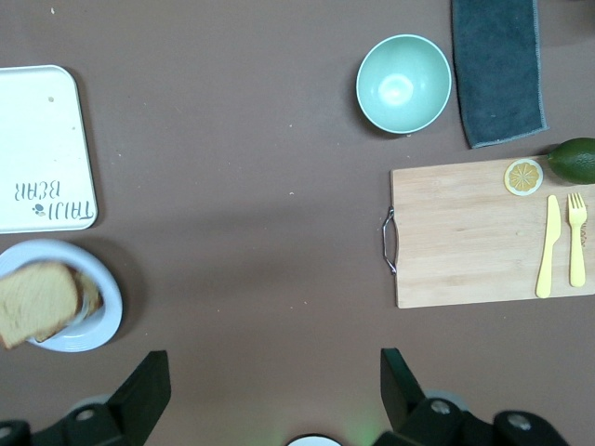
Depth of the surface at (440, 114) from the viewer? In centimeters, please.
Approx. 56.1 centimeters.

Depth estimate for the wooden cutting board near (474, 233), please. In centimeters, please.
Approx. 58.6 centimeters.

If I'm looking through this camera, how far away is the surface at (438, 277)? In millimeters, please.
Approx. 603 millimeters.

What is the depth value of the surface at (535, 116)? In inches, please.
Approx. 21.8 inches.

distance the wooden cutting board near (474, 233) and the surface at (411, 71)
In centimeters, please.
Approx. 27.7 centimeters.

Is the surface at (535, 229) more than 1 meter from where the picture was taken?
No.

